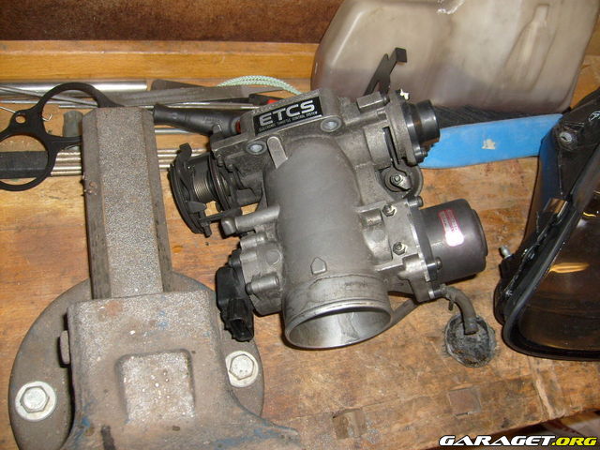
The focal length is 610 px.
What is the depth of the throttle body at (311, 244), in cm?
46.4
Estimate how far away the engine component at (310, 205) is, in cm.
46.4
